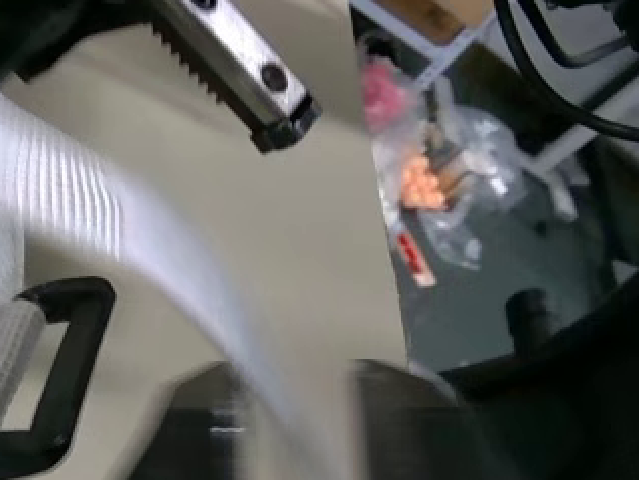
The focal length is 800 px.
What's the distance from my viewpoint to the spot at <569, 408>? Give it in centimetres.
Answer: 58.4cm
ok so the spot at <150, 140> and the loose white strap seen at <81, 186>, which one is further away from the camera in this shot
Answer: the spot at <150, 140>
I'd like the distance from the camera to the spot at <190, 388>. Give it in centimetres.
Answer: 9.4cm
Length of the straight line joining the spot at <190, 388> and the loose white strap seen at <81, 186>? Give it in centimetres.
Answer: 3.2cm
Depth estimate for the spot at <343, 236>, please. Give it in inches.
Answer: 9.6in
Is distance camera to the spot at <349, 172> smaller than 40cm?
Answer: yes
